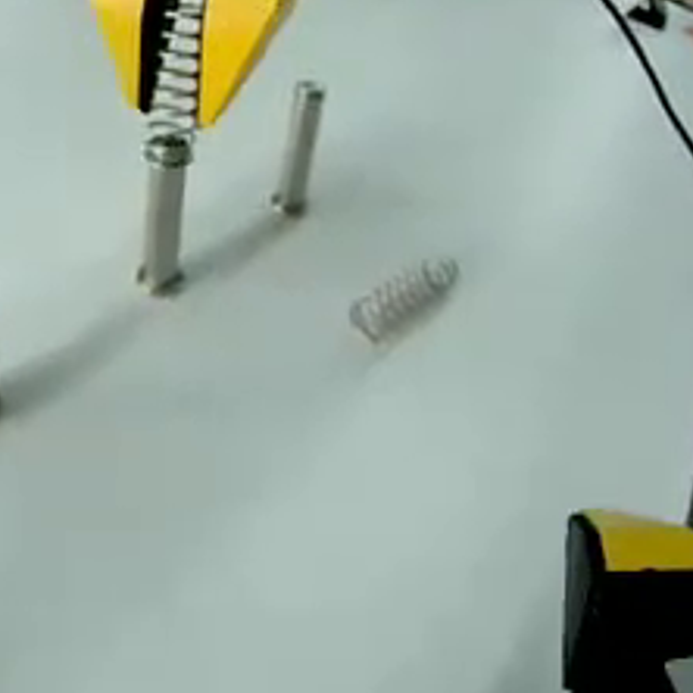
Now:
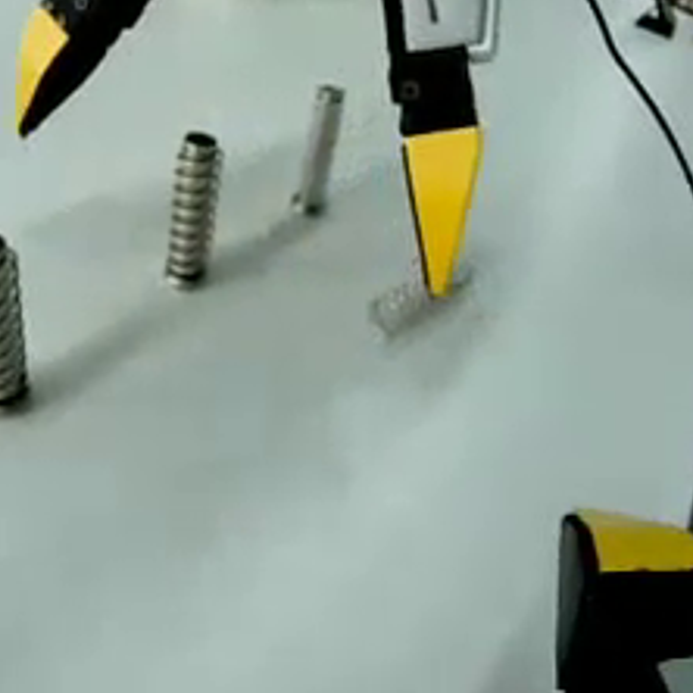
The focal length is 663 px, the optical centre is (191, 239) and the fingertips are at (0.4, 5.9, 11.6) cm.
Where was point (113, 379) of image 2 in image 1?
[86, 387]
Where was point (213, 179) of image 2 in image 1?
[184, 182]
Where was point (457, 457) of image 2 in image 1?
[444, 465]
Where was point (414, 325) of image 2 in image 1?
[397, 328]
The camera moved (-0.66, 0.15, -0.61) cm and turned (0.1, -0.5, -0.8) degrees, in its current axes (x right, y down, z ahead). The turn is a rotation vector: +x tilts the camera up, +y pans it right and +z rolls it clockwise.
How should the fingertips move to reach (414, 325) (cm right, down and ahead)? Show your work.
Same point in image 1: (397, 328)
Lens distortion: too large to triangulate
Estimated depth ~ 23.4 cm
Right of the camera ~ 8.2 cm
Down from the camera ~ 3.2 cm
From the fingertips = (right, down, depth) - fingertips = (8.2, 3.2, 23.4) - (0.4, 5.9, 11.6) = (7.8, -2.7, 11.8) cm
Between the fingers? no
